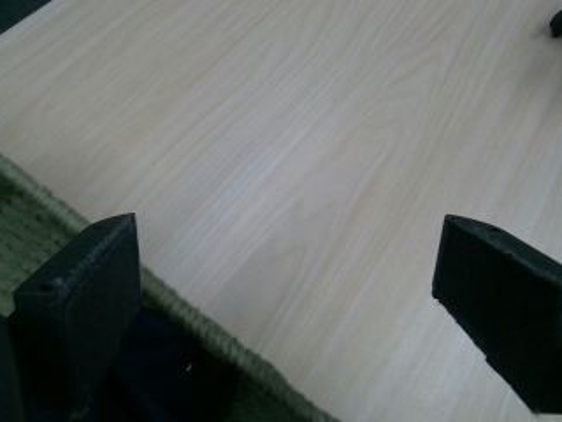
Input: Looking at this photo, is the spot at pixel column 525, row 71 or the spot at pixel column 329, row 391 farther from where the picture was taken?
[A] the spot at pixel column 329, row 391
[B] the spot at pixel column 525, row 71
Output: [B] the spot at pixel column 525, row 71
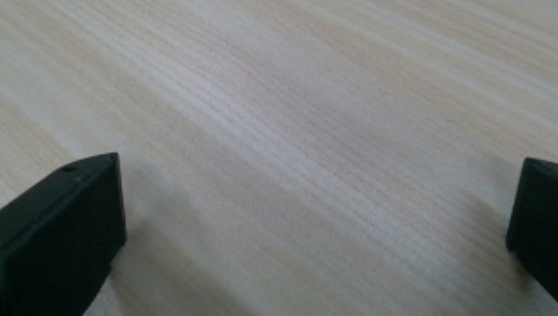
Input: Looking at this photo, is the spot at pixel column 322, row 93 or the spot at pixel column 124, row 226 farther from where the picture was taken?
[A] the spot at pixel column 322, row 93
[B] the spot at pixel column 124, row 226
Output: [A] the spot at pixel column 322, row 93
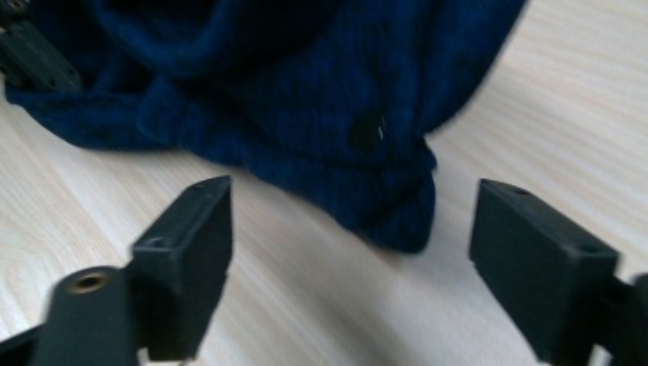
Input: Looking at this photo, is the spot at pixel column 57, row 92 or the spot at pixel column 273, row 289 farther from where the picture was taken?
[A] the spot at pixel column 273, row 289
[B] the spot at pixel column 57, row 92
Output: [B] the spot at pixel column 57, row 92
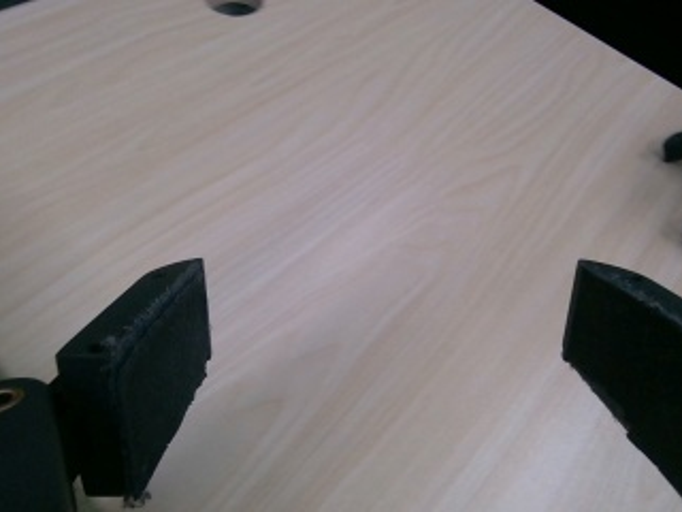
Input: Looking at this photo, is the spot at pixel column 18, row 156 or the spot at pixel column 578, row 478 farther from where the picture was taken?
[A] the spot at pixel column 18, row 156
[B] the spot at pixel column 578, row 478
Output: [A] the spot at pixel column 18, row 156
